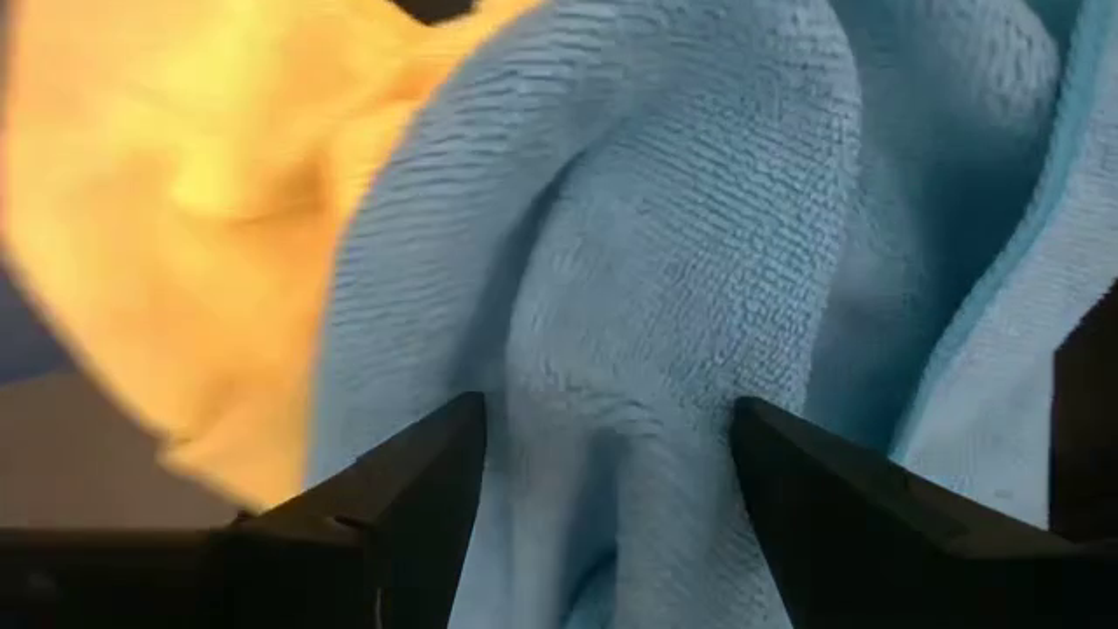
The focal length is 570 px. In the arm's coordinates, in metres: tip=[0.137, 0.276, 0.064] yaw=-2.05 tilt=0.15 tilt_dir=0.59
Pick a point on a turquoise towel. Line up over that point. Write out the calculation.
Turquoise towel: pixel (701, 315)
Spot straight below the gripper: (617, 415)
Offset right in the image ≈ 0.014 m
Offset up in the image ≈ 0.020 m
Image right, in the arm's axes = (cos(yaw), sin(yaw)) = (cos(-2.05), sin(-2.05)) = (-0.461, -0.887)
Image up, in the arm's axes = (-sin(yaw), cos(yaw)) = (0.887, -0.461)
Move = offset right × image right + offset up × image up = 0.014 × (-0.461, -0.887) + 0.020 × (0.887, -0.461) = (0.011, -0.022) m
New position = tip + move = (0.137, 0.276) + (0.011, -0.022) = (0.148, 0.254) m
Distance to move = √(0.011² + (-0.022)²) = 0.025 m
Lined up before the move (within 0.02 m)? 0.025 ≥ 0.02, so no
